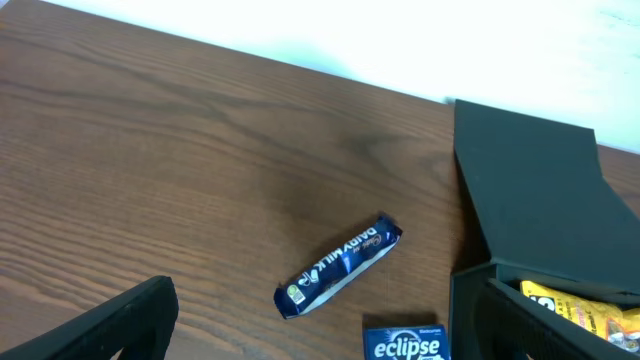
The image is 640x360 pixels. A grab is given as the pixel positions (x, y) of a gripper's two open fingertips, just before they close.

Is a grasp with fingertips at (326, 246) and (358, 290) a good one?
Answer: Yes

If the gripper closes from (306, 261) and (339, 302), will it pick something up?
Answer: Yes

